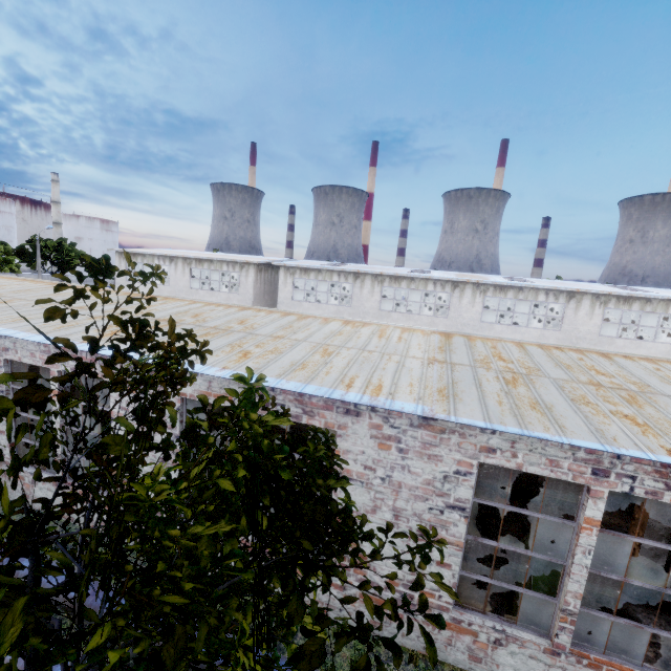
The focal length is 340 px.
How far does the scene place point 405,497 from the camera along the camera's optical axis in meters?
6.38

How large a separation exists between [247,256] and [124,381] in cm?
3652

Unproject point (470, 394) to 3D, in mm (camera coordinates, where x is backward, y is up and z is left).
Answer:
(-6742, -1190, -2707)

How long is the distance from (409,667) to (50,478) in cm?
722

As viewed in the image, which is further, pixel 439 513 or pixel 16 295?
pixel 16 295

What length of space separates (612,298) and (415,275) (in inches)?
539

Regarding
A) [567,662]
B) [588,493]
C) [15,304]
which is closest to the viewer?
[588,493]

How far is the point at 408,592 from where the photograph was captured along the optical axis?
6629mm

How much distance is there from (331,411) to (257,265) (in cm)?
2738

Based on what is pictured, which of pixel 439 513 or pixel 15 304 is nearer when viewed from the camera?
pixel 439 513

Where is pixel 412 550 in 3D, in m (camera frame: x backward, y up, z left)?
(-2.17, -1.39, -0.50)

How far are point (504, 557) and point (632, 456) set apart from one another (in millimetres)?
4388

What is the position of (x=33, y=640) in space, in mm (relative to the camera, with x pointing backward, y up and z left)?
(-1543, -1401, 1391)

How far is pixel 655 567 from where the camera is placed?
26.4 ft

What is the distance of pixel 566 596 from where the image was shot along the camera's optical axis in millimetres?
5797

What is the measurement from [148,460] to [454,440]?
704cm

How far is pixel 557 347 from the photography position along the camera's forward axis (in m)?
10.4

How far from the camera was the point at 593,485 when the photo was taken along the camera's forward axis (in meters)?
5.45

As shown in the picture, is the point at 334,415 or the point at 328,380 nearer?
the point at 334,415

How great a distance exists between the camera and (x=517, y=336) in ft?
84.3

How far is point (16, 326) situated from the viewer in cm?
926

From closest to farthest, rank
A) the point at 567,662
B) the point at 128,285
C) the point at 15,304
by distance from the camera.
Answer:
the point at 128,285 < the point at 567,662 < the point at 15,304

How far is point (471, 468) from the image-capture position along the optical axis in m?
5.96
